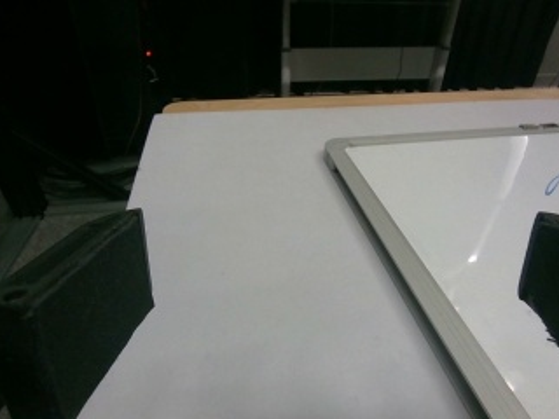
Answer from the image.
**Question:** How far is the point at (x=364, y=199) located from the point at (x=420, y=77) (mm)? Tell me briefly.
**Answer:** Straight-line distance, the point at (x=364, y=199) to the point at (x=420, y=77): 1770mm.

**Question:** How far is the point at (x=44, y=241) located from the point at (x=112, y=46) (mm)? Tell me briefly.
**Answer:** Straight-line distance, the point at (x=44, y=241) to the point at (x=112, y=46): 662mm.

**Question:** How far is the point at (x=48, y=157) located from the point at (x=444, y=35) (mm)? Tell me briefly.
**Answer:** Straight-line distance, the point at (x=48, y=157) to the point at (x=444, y=35): 1673mm.

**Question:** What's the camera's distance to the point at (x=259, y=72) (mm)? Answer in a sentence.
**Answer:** From the lens, the point at (x=259, y=72) is about 1771mm away.

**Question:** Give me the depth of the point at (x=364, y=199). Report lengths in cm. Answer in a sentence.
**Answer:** The estimated depth of the point at (x=364, y=199) from the camera is 27.4cm.

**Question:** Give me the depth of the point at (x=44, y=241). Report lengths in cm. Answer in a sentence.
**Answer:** The point at (x=44, y=241) lies at roughly 119.1cm from the camera.

